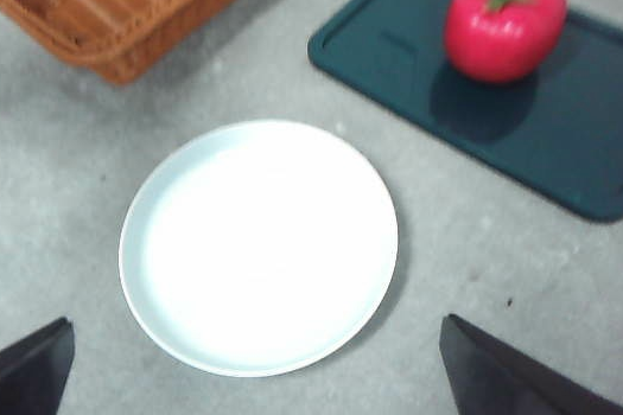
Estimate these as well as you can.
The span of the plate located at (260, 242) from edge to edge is 18.3 centimetres.
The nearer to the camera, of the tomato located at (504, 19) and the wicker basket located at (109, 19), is the tomato.
